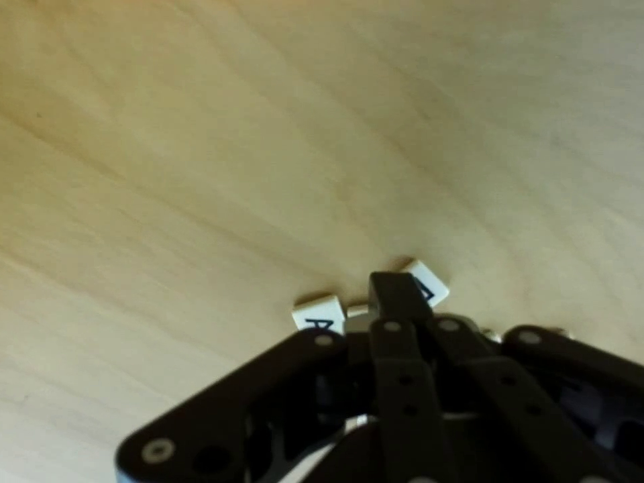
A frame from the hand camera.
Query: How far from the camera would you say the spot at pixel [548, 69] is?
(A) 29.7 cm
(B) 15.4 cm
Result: (B) 15.4 cm
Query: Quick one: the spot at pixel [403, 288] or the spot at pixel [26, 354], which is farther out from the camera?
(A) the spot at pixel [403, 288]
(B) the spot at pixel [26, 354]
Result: (B) the spot at pixel [26, 354]
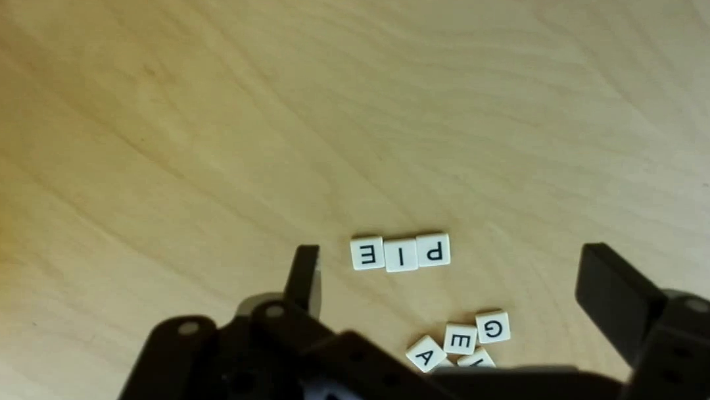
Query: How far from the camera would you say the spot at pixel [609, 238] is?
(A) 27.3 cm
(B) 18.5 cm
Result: (A) 27.3 cm
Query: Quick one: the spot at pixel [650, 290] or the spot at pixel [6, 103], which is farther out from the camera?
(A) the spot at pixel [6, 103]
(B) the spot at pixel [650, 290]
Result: (A) the spot at pixel [6, 103]
